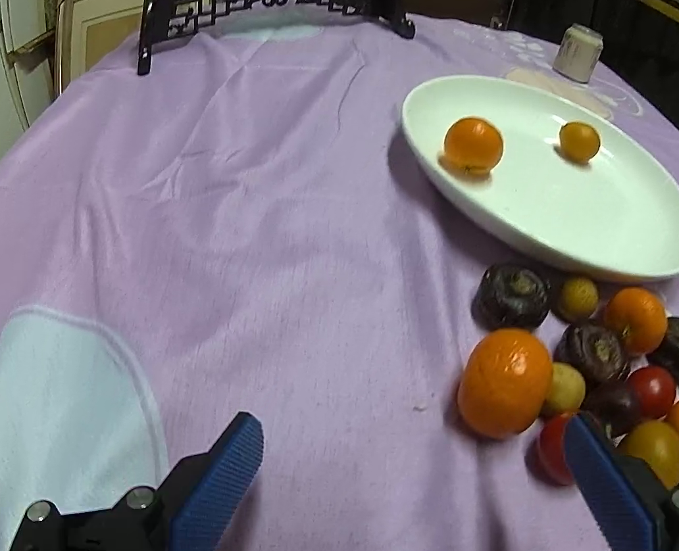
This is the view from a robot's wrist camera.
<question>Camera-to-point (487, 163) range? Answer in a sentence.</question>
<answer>The depth is 25.2cm.</answer>
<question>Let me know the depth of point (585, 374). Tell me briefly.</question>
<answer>16.3cm or so.</answer>
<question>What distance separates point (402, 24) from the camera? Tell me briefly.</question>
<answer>52.5cm, roughly.</answer>
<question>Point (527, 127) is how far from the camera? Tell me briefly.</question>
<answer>Depth: 33.5cm.</answer>
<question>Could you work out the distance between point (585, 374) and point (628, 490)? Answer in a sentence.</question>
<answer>They're about 11.6cm apart.</answer>
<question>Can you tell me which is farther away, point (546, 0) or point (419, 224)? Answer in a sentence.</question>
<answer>I think point (546, 0).</answer>
